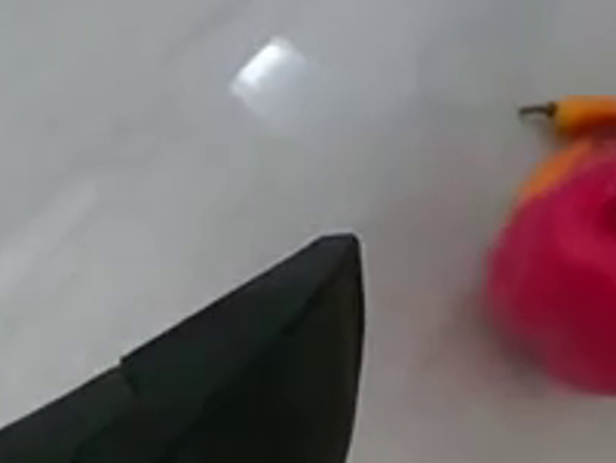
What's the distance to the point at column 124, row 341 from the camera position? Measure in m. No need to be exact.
Roughly 0.30m
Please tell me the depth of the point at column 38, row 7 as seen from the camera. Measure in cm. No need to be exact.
Roughly 32cm
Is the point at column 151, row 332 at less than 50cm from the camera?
Yep
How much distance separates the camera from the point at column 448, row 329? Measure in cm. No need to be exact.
Roughly 33cm
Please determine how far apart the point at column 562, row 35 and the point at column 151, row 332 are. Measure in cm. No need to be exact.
Roughly 20cm
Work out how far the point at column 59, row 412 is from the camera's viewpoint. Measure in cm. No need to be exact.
Roughly 7cm
